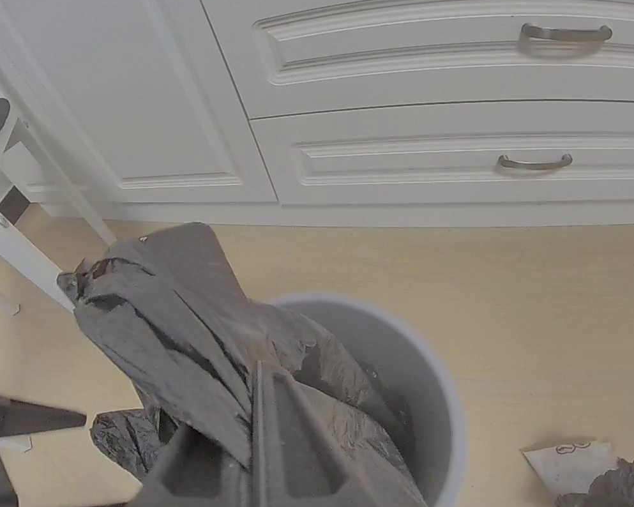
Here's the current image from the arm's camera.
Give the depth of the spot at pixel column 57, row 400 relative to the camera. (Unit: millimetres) 494 mm
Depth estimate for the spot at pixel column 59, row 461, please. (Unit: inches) 16.5 in
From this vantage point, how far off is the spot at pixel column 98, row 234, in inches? 26.5 in
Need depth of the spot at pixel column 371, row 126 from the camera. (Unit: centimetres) 42.2 cm
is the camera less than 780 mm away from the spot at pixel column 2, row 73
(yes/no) Yes
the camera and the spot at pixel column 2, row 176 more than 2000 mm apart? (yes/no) No
